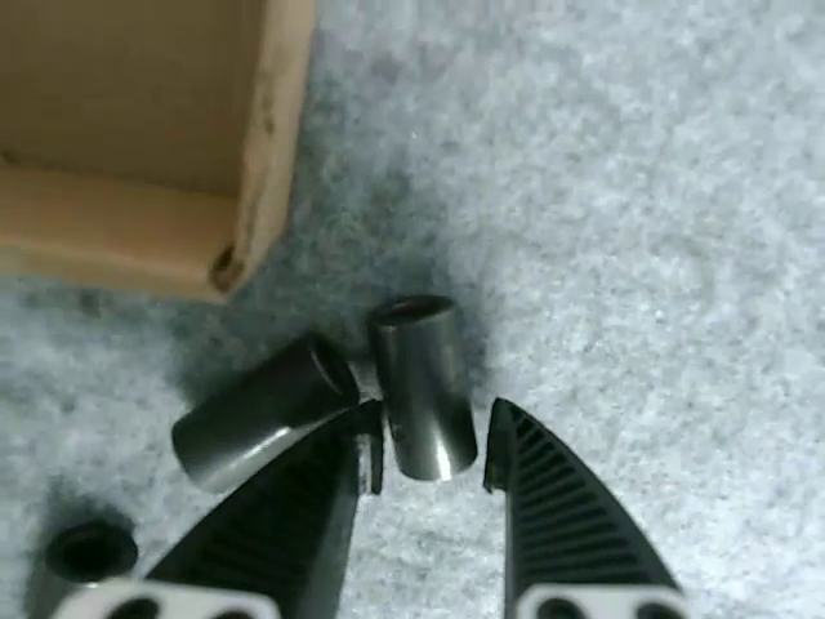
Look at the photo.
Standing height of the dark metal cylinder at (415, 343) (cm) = 2
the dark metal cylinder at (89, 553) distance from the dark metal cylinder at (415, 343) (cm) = 8
